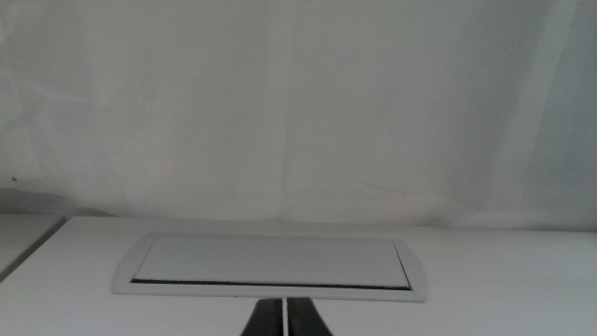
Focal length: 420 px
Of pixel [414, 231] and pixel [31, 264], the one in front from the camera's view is pixel [31, 264].
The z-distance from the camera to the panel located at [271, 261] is 49.3 cm.
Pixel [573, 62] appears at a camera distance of 49.1 cm.
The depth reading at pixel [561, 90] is 50.7 cm.
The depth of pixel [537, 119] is 52.3 cm.
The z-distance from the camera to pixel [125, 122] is 52.5 cm.
